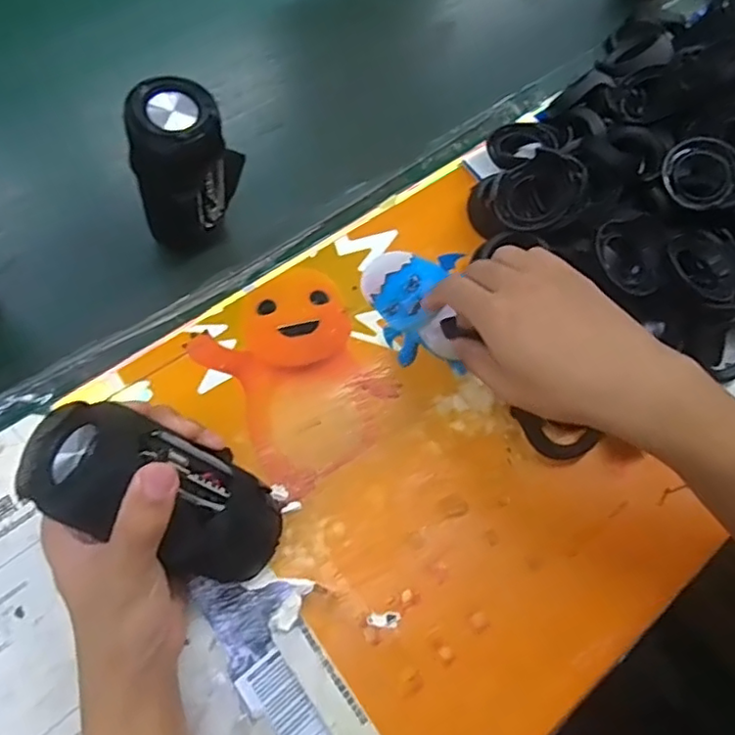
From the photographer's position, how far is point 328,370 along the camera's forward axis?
1.589ft

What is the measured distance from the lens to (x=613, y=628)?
0.443 meters

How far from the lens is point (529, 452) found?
47.7cm

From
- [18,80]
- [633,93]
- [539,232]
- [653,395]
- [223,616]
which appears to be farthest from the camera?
[18,80]

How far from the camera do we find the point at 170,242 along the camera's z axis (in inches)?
20.16

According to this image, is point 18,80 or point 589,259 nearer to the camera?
point 589,259

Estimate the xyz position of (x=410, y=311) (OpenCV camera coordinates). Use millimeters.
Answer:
(35, -48, 512)

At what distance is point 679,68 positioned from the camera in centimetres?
52.4

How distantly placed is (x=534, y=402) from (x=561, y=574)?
0.139m

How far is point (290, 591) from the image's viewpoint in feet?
1.368

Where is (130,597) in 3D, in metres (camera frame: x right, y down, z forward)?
(-0.123, 0.118, 0.323)

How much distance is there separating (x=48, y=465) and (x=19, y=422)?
151 mm

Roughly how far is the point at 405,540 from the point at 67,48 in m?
1.343

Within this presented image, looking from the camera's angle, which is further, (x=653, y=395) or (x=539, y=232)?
(x=539, y=232)

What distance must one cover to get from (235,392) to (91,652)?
19.2 cm

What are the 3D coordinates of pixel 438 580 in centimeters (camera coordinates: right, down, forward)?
(4.8, 14.4, 43.5)

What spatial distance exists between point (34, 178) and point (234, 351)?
1.255 metres

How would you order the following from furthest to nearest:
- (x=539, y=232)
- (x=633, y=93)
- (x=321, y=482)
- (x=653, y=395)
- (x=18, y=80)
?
(x=18, y=80)
(x=633, y=93)
(x=539, y=232)
(x=321, y=482)
(x=653, y=395)

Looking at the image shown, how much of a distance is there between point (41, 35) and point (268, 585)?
1.341 meters

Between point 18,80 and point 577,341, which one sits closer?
point 577,341

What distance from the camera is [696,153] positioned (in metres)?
0.523

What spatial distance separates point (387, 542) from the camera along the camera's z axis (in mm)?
441

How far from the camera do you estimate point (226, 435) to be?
45.1 cm
